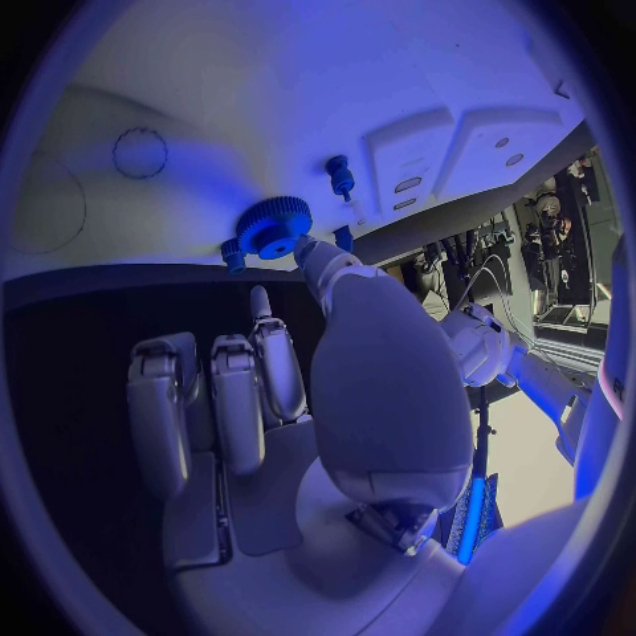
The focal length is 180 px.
- pixel [431, 172] range from camera: 4.1 inches.
- pixel [321, 146] depth (from camera): 3.1 inches.
- pixel [300, 187] camera distance: 4.3 inches.
